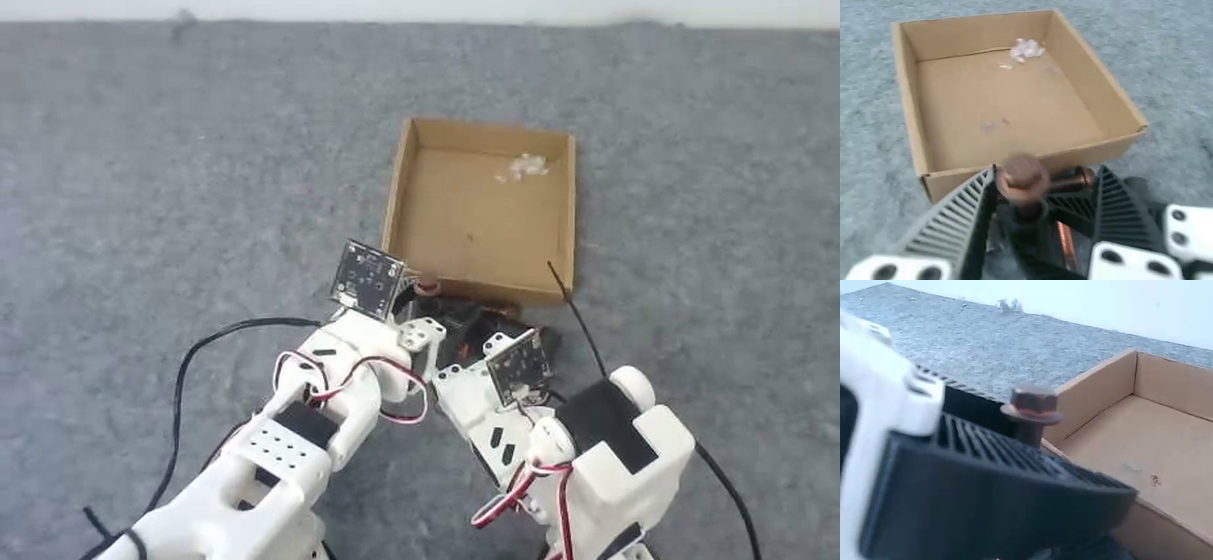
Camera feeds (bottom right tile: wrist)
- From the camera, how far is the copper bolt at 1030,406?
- 4.5 in
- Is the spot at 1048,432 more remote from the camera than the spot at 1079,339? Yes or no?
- no
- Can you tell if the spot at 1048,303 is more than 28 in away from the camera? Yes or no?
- no
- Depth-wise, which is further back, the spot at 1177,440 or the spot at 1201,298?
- the spot at 1201,298
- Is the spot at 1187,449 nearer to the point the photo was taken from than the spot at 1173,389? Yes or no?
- yes
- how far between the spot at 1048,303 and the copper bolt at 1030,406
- 18.6 in
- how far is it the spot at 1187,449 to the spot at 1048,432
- 4.5 in
